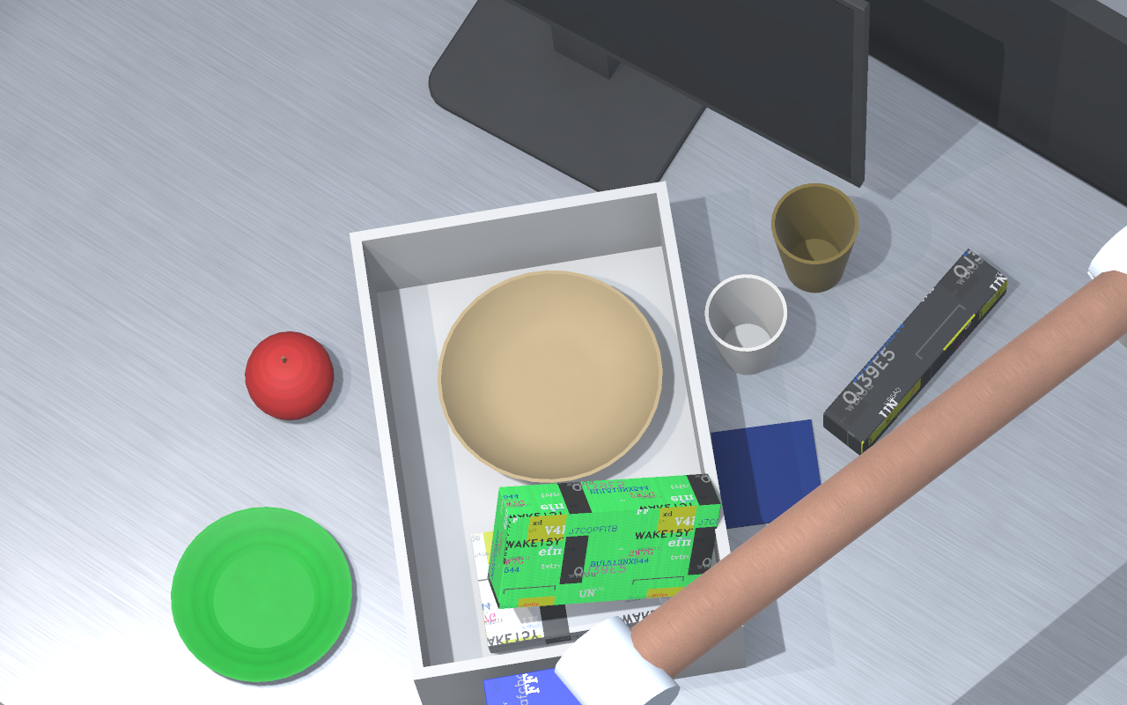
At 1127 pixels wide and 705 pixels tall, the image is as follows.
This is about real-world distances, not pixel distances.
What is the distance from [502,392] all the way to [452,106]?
0.26m

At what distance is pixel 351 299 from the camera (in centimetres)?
332.7

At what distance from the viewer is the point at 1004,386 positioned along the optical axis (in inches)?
105.82

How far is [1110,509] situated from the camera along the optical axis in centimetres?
322.4

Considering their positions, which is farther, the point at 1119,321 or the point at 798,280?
the point at 798,280

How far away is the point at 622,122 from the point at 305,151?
0.887 feet

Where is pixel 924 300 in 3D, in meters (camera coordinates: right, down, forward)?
(0.296, -0.042, 3.257)

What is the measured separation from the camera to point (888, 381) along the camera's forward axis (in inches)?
127.38

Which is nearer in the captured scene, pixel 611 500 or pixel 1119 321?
pixel 1119 321

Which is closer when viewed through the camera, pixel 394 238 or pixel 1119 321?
pixel 1119 321

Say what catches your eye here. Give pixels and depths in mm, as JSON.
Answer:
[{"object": "bowl", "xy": [549, 376], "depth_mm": 3285}]

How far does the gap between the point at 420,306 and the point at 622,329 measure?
0.17 meters

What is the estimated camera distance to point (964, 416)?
2.68m

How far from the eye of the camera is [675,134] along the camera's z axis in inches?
131.88

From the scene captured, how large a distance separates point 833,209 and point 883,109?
139mm

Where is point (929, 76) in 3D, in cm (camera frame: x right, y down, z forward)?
(31.3, -23.6, 339.4)

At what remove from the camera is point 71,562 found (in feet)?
10.70

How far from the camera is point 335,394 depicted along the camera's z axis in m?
3.30
